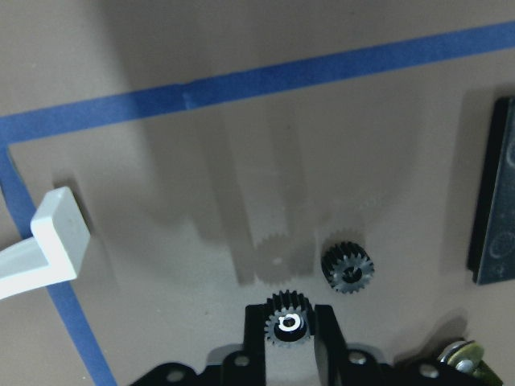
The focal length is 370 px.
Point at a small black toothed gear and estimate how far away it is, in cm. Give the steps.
Pixel: (348, 267)
Edges: (334, 246), (360, 288)
Size in the image = √((360 − 334)² + (288 − 246)²) = 49 px
Actual size ≈ 2.2 cm
Depth = focal length × actual size ÷ size in the image = 370 × 2.2 ÷ 49 = 16.6 cm
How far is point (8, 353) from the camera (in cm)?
16.8
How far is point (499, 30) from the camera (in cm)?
14.3
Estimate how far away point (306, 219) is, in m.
0.163
